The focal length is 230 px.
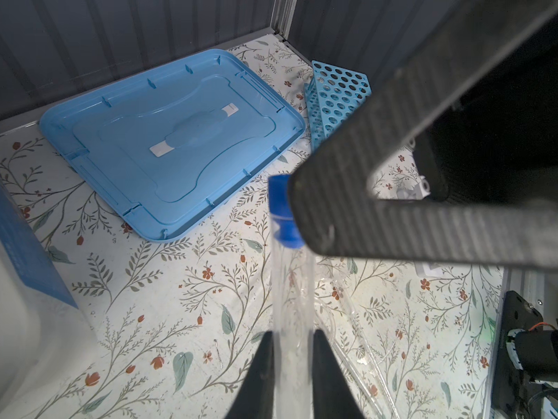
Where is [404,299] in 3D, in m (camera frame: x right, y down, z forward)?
(0.198, 0.131, 0.356)

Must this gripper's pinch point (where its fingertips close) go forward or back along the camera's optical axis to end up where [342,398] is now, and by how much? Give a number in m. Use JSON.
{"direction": "back", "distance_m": 0.033}

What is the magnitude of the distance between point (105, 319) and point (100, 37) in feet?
1.239

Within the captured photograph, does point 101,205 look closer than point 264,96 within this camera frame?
Yes

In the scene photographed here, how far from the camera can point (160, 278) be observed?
0.291 meters

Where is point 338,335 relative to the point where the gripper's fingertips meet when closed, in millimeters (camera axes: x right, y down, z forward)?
(75, 106, 216)

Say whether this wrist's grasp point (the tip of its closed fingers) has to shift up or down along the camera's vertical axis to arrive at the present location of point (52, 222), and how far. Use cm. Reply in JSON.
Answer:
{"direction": "up", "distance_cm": 3.6}

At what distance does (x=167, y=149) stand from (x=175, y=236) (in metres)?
0.133

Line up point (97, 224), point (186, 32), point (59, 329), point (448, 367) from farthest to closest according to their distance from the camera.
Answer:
point (186, 32)
point (448, 367)
point (97, 224)
point (59, 329)

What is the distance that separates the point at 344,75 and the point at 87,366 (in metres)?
0.568

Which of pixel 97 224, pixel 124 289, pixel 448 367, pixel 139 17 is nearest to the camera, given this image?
pixel 124 289

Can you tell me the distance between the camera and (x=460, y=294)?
1.263 ft

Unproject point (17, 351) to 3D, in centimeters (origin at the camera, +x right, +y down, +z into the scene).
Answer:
(-11.3, 5.8, 10.9)

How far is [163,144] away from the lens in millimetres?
365

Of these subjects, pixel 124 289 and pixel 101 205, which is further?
pixel 101 205

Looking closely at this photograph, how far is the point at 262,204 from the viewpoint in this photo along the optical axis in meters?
0.371

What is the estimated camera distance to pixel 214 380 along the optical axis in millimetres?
260

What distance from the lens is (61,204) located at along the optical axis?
0.301 meters

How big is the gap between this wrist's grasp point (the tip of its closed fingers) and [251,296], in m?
0.223

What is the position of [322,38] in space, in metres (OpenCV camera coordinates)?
(0.112, -0.406, 0.593)

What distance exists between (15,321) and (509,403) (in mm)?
535

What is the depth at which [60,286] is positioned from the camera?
0.773 feet

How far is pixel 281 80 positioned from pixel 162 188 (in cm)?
33.8

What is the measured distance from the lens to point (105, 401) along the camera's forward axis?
0.234 meters

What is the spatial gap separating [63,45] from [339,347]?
1.772 ft

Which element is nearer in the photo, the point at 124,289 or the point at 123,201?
the point at 124,289

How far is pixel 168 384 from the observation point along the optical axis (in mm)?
250
